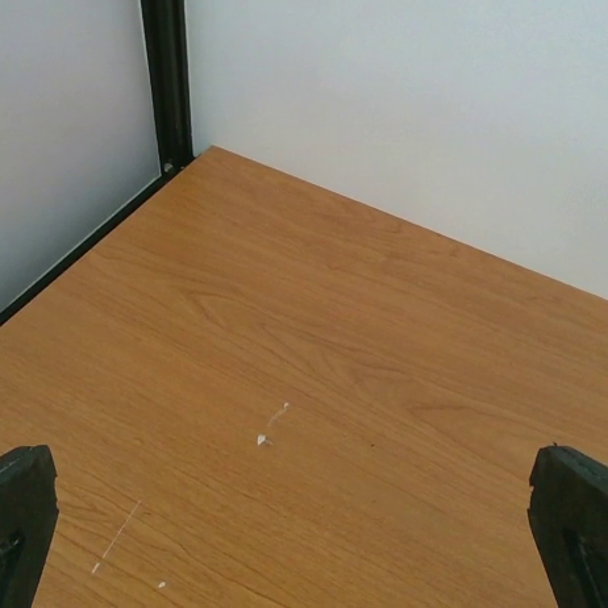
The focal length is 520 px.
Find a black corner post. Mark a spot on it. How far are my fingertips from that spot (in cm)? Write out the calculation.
Where the fingertips would meet: at (293, 480), depth: about 9.5 cm
Black corner post: at (173, 100), depth: about 54.1 cm
Ahead = object depth - fingertip depth = 54.1 - 9.5 = 44.6 cm
Right of the fingertips: about -12.4 cm
Down from the fingertips: about -23.9 cm
Total distance = sqrt(ahead^2 + right^2 + down^2) = sqrt(44.6^2 + (-12.4)^2 + (-23.9)^2) = 52.1 cm
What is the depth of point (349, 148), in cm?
50.8
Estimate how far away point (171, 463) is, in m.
0.341
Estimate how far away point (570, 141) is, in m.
0.409
